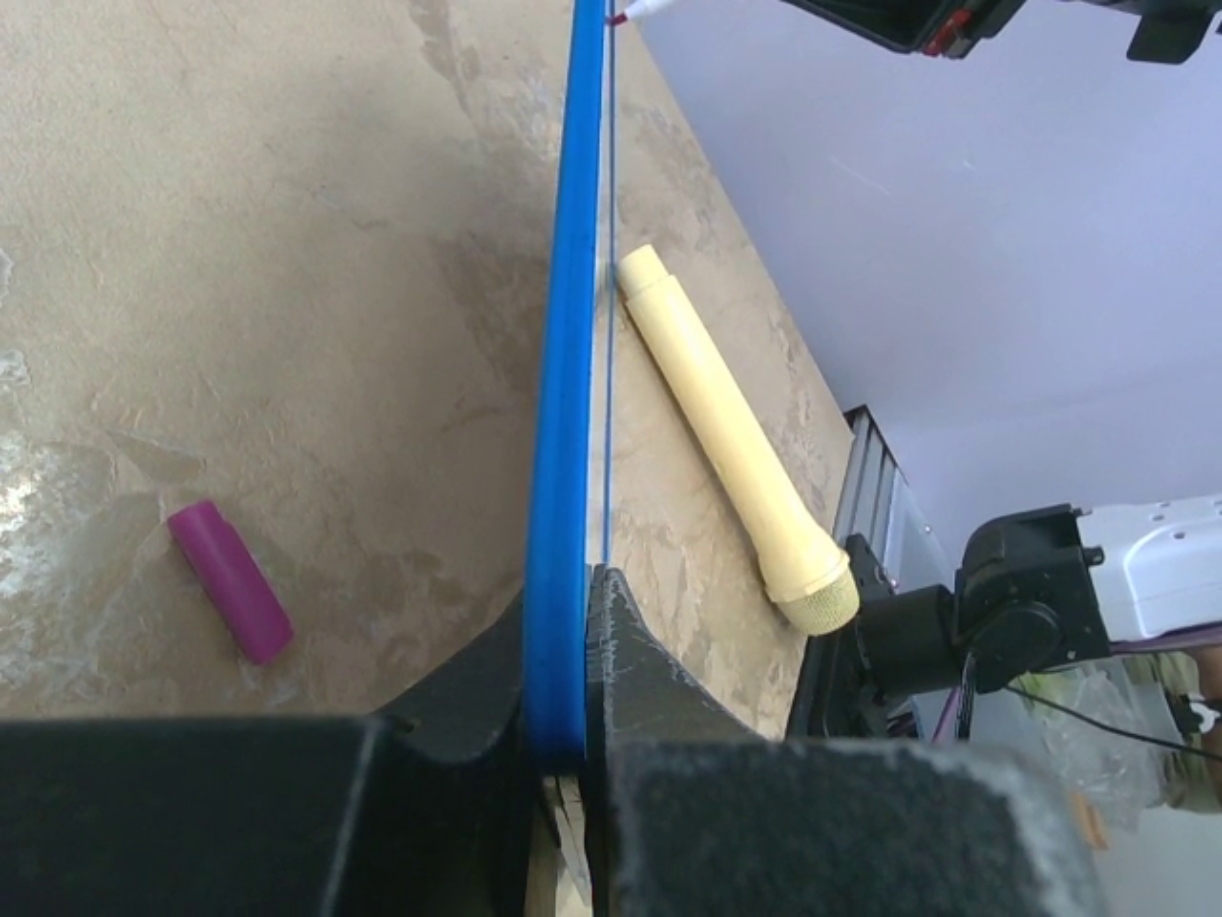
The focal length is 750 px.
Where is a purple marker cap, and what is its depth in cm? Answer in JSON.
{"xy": [231, 577], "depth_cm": 17.9}
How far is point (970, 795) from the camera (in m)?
0.032
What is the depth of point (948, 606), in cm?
44.5
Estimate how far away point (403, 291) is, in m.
0.271
